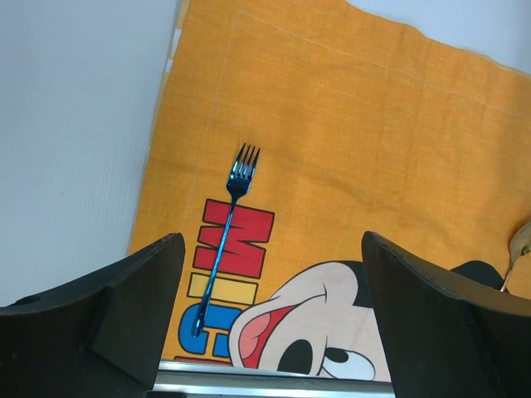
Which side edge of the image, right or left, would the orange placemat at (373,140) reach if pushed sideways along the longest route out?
left

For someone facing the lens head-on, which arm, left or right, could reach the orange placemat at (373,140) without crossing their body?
left

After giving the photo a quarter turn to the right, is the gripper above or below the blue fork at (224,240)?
below

